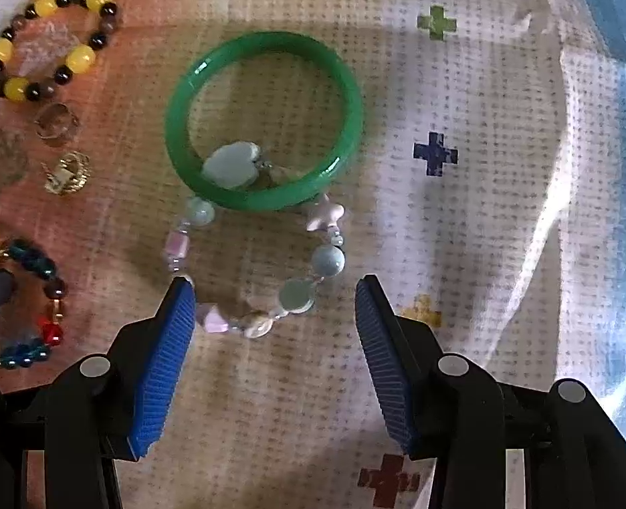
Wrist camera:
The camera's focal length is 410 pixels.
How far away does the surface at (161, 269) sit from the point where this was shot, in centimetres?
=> 14.0
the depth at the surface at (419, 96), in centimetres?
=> 14.0
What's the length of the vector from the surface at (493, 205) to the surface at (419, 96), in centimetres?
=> 4.8
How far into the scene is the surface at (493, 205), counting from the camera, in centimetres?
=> 13.4
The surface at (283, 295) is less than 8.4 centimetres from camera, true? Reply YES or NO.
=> NO
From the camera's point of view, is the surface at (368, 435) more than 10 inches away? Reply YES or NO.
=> NO
